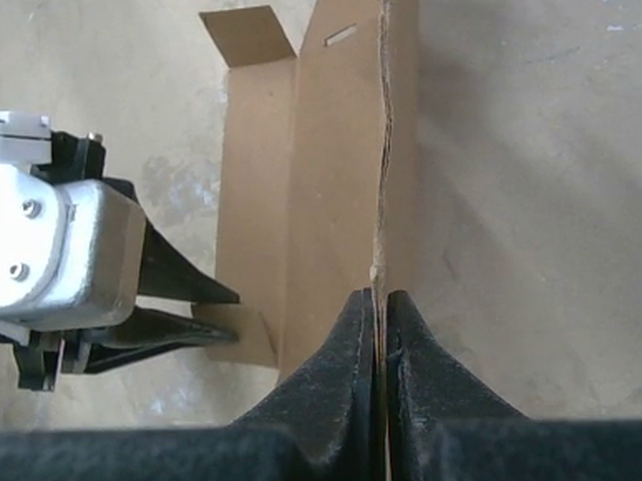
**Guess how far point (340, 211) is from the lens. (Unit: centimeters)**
about 34.7 cm

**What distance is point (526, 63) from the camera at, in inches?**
about 13.8 in

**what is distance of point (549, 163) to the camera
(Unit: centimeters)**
about 32.9 cm

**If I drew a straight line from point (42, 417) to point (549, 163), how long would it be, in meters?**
about 0.349 m

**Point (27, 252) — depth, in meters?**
about 0.203 m

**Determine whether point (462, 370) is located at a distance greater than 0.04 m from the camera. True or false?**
true

